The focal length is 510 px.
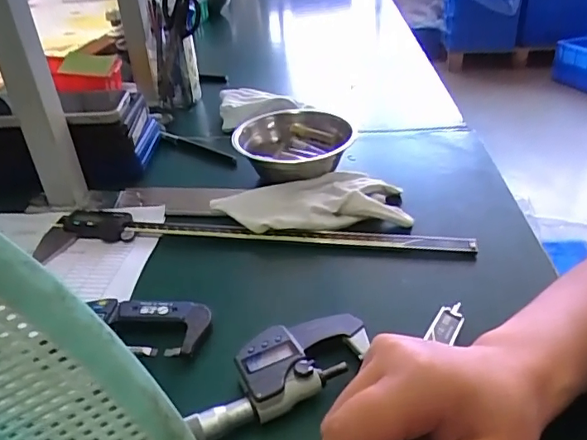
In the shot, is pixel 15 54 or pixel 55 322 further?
pixel 15 54

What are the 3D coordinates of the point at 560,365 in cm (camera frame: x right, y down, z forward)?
(12.8, 7.0, 24.4)

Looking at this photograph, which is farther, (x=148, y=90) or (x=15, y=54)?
(x=148, y=90)

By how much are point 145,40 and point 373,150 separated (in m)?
0.329

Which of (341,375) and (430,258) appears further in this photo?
(430,258)

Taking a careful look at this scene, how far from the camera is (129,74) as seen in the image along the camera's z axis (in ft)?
2.491

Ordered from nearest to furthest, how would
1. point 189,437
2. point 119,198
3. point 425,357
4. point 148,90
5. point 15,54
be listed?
point 425,357 < point 189,437 < point 15,54 < point 119,198 < point 148,90

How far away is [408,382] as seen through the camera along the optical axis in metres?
0.201

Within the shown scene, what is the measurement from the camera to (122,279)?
0.420 m

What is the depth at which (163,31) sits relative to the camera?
2.104 feet

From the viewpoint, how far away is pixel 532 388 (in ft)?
0.754

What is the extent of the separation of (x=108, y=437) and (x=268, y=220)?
0.774ft

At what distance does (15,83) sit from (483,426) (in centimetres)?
43.6

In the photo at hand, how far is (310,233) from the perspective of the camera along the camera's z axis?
0.447 m

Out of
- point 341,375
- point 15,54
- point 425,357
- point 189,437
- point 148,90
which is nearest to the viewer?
point 425,357

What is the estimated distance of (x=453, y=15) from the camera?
200.2 centimetres

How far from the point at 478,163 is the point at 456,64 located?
1899 mm

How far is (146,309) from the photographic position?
1.222ft

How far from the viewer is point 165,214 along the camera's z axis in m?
0.492

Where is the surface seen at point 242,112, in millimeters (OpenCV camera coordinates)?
(-63, -135, 639)

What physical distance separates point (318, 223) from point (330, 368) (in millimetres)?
159

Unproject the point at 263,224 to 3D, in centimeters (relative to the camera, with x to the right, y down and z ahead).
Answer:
(-2.6, 0.4, 44.7)

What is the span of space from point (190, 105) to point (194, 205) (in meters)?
0.258
